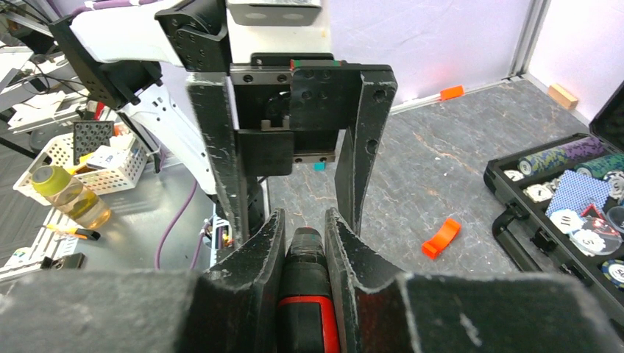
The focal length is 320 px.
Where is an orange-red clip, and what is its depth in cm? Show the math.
Pixel: (434, 245)
Edge pixels: (425, 254), (456, 222)
Span in the image = √((456 - 425)² + (254 - 222)²) = 45 px
Real span ≈ 8.1 cm
Depth = focal length · real span / span in the image = 320 · 8.1 / 45 = 57.6 cm
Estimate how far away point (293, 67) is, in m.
0.183
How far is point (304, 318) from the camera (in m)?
0.088
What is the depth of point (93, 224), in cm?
75.4
